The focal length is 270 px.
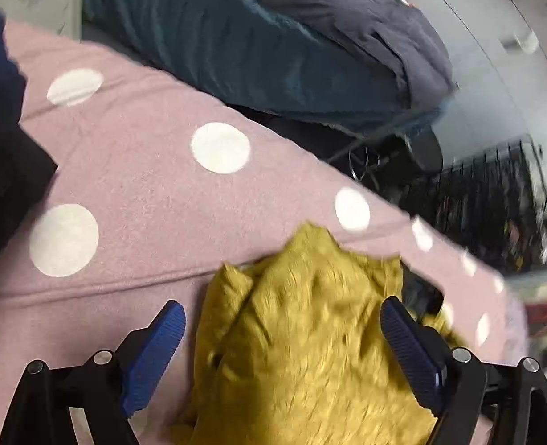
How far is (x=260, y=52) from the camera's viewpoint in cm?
66.6

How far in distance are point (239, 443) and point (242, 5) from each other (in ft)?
2.75

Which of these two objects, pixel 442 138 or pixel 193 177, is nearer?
pixel 193 177

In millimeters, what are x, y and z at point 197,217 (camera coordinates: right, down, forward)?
(-71, -5, 248)

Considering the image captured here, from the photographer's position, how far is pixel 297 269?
19.7 centimetres

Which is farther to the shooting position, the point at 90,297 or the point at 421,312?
the point at 421,312

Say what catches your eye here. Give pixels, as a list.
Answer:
- mustard-yellow garment [306,370]

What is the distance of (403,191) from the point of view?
145.2 centimetres

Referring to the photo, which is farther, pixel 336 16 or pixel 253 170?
pixel 336 16

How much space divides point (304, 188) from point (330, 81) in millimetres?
489

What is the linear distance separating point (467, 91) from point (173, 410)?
1605mm

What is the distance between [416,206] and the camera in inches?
55.08

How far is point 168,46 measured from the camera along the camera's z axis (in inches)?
30.54

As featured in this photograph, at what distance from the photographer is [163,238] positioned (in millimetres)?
227

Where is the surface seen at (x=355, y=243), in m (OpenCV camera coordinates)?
(0.109, 0.028, 0.354)

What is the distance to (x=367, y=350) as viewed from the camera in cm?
21.3

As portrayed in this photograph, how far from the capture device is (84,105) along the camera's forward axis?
211 millimetres

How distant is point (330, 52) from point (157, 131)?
21.00 inches
